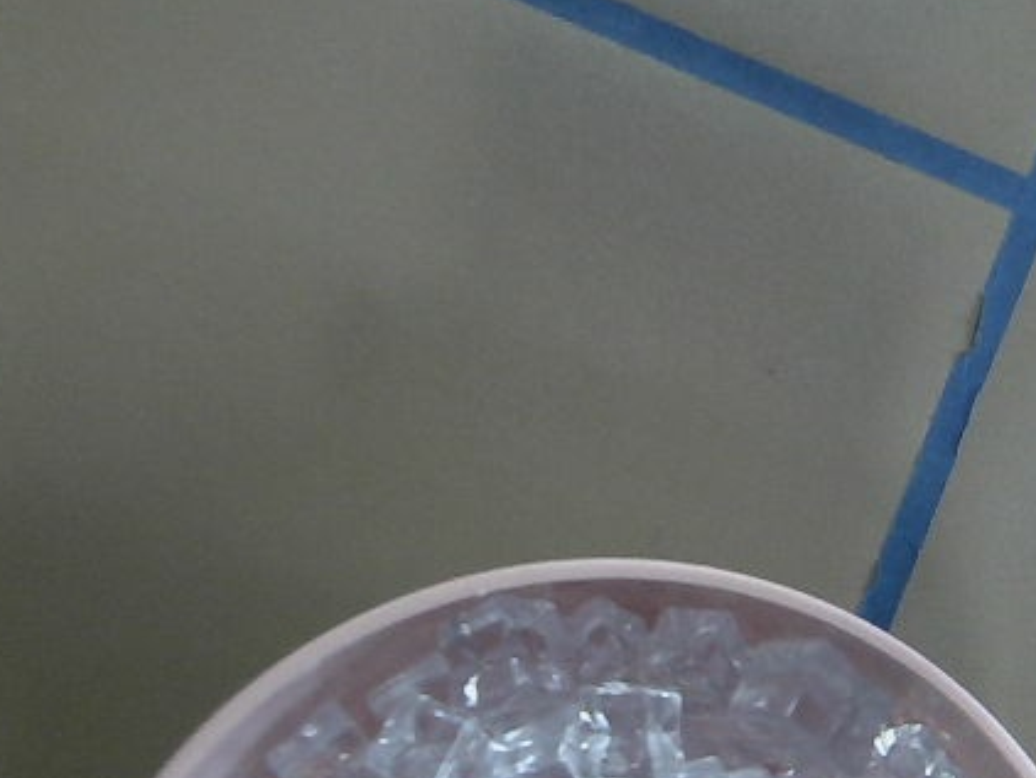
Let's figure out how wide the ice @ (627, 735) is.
Roughly 2.4 centimetres.

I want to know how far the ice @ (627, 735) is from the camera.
It's roughly 24.4 centimetres from the lens.

